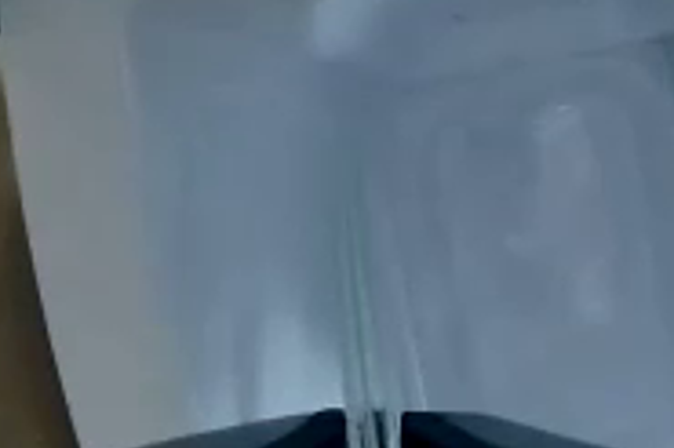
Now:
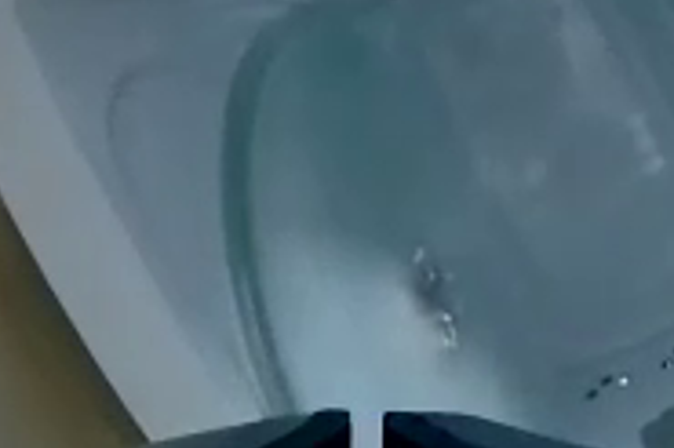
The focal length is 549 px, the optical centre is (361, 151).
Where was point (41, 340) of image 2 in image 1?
[3, 363]
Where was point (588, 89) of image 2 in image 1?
[586, 235]
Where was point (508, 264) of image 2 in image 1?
[452, 375]
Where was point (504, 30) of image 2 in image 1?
[528, 153]
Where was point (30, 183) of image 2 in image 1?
[62, 208]
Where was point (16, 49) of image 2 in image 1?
[103, 56]
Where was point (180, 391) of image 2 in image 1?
out of view
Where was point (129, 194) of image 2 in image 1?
[171, 259]
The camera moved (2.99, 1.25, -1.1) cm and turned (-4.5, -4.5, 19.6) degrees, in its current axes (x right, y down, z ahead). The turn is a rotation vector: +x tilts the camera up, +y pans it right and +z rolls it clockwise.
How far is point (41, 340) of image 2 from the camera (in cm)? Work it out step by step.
In image 1: (3, 363)
Lens distortion: too large to triangulate
Depth by eye: about 12.6 cm
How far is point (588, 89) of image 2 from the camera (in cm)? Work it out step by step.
In image 1: (586, 235)
Lens distortion: too large to triangulate
Depth by eye: about 33.0 cm
